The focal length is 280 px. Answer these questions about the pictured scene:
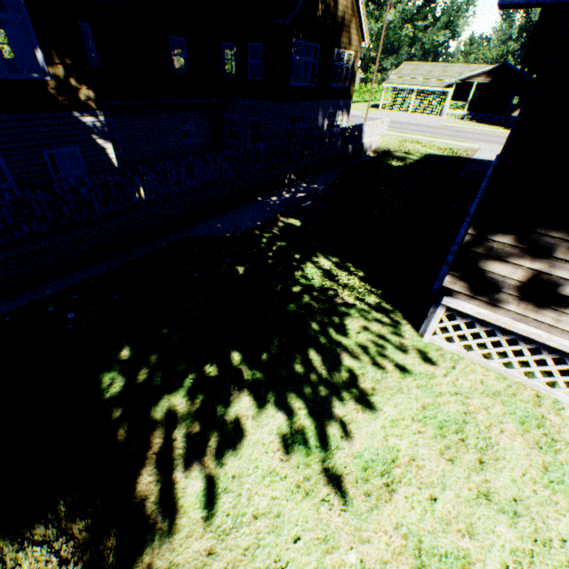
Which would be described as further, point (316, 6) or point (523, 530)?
point (316, 6)

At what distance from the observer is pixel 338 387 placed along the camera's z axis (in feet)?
14.5

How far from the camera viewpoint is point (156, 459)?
11.3ft

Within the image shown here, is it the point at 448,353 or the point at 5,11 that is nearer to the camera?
the point at 448,353

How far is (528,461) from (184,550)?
426cm

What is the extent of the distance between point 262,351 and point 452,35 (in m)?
106

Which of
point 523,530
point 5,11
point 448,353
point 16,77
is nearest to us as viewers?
point 523,530

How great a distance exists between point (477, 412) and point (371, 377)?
1.56 metres

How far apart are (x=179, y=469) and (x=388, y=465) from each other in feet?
8.41

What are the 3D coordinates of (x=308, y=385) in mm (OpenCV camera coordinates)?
(379, 1563, 4406)

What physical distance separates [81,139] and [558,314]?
12.7 m

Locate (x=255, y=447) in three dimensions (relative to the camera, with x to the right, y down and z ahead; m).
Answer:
(-0.37, 2.08, 3.63)

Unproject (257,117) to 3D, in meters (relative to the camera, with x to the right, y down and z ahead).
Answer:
(-1.64, -10.09, 17.22)

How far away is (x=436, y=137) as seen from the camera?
25.4 m

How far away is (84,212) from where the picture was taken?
7891mm

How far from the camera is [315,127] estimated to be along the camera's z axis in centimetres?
2009

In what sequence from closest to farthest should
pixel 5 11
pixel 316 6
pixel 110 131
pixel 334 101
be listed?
pixel 5 11, pixel 316 6, pixel 334 101, pixel 110 131

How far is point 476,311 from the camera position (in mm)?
4402

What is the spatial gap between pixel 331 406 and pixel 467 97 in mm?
56283

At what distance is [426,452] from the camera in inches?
146

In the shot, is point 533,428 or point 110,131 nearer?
point 533,428

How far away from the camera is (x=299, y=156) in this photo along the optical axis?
15477 millimetres

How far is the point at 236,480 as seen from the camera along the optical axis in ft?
10.9
